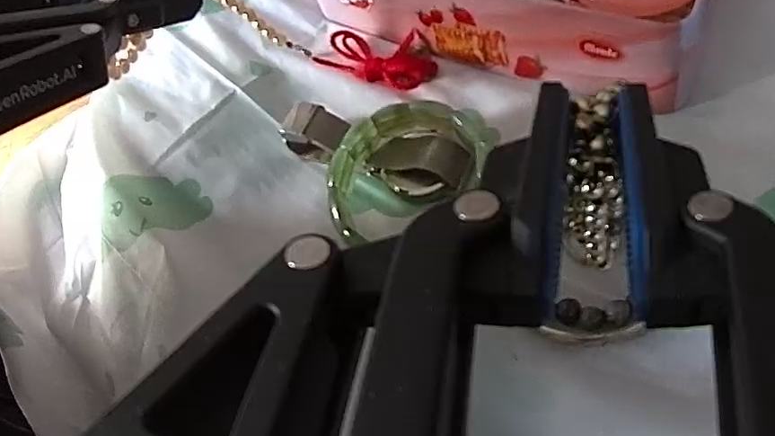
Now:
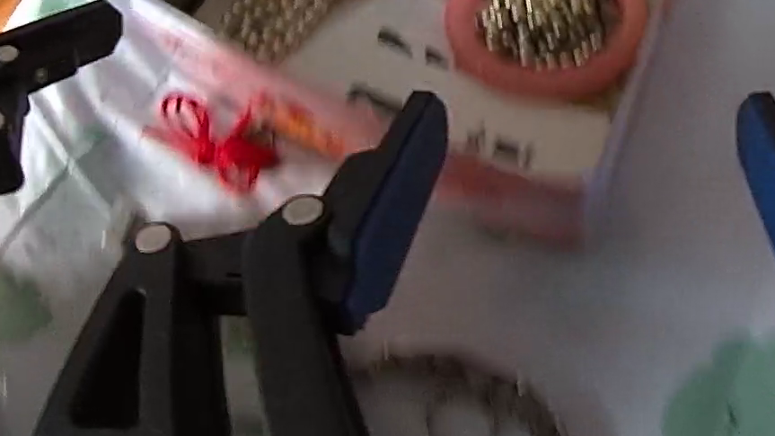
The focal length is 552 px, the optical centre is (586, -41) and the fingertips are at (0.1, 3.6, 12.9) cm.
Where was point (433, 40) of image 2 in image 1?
out of view
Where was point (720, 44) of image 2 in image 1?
out of view
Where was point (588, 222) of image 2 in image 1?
[684, 63]
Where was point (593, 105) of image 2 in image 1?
[674, 21]
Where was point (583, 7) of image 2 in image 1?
out of view
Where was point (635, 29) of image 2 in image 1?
out of view
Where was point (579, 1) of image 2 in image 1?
out of view
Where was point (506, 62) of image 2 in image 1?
out of view
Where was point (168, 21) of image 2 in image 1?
out of view
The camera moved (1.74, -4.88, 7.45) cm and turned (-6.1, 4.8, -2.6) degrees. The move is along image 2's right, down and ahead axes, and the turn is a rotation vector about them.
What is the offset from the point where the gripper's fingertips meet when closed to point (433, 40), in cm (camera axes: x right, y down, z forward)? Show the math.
Match in image 1: out of view, so can't triangulate
Depth by eye: about 20.8 cm
Right of the camera: about -6.0 cm
Down from the camera: about 3.2 cm
Offset = (right, down, depth) - fingertips = (-6.0, 3.2, 20.8) - (0.1, 3.6, 12.9) = (-6.1, -0.4, 7.9) cm
Between the fingers? no
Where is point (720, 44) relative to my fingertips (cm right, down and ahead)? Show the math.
Match in image 1: out of view, so can't triangulate
Depth by eye: about 21.4 cm
Right of the camera = (x - centre x) * depth / focal length = (720 - 586) * 21.4 / 552 = 5.2 cm
Down from the camera = (y - centre y) * depth / focal length = (44 - (-41)) * 21.4 / 552 = 3.3 cm
Offset = (right, down, depth) - fingertips = (5.2, 3.3, 21.4) - (0.1, 3.6, 12.9) = (5.1, -0.3, 8.5) cm
Between the fingers? no
